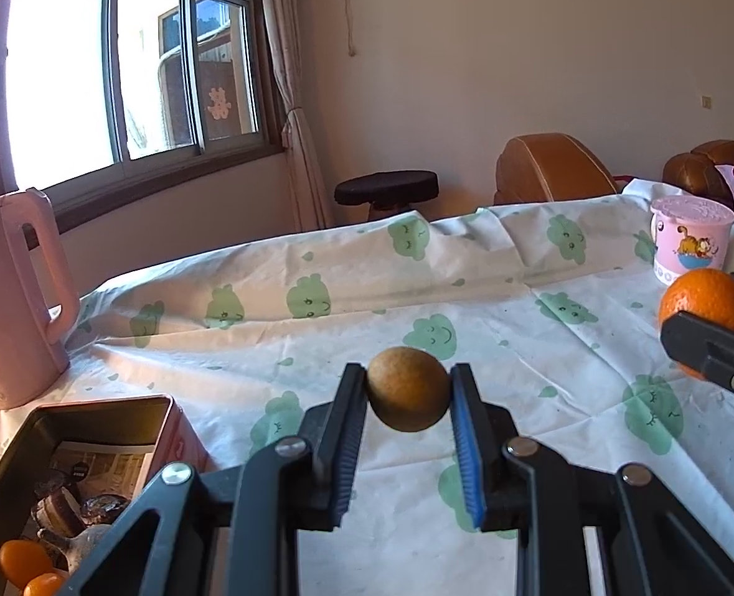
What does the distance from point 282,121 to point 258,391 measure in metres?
2.240

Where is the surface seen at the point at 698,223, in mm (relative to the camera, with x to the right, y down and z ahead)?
(313, -67, 254)

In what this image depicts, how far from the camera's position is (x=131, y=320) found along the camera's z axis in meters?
0.367

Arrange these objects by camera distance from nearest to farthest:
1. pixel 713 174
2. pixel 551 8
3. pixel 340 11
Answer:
pixel 713 174, pixel 551 8, pixel 340 11

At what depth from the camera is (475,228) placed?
0.398 meters

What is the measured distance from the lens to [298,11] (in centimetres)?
205.4

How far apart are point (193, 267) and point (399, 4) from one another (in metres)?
2.403

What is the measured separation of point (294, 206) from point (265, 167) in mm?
368

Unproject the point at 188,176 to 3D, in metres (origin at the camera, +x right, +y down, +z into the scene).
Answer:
(-0.787, -0.509, 1.465)

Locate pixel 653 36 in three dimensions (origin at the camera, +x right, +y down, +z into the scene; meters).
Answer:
(1.814, -1.699, 1.485)

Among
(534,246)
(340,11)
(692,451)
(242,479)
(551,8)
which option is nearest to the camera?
(242,479)

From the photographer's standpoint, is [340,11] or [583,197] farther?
[340,11]

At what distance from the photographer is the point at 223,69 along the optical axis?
1.773m

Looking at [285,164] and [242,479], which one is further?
[285,164]

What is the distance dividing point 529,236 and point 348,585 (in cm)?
36.3

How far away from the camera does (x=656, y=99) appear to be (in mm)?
1688

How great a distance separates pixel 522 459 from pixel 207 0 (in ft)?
7.738

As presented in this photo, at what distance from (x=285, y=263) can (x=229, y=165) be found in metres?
1.603

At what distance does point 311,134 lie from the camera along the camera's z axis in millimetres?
2333

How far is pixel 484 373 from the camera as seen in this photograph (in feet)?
0.841

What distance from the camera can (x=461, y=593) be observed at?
0.403ft

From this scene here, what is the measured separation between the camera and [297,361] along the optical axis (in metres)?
0.307

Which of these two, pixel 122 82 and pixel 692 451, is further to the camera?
pixel 122 82
